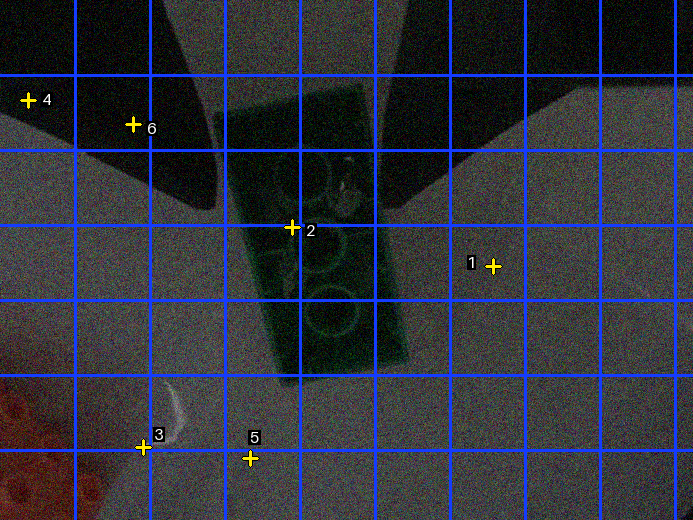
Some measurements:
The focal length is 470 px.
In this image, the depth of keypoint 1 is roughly 13.1 cm.
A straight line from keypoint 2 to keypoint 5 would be 7.9 cm long.
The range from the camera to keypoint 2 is 10.4 cm.
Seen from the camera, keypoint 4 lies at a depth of 6.0 cm.
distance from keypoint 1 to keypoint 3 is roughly 11.5 cm
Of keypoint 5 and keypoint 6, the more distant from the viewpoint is keypoint 5.
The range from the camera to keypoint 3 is 13.7 cm.
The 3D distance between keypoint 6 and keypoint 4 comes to 1.5 cm.
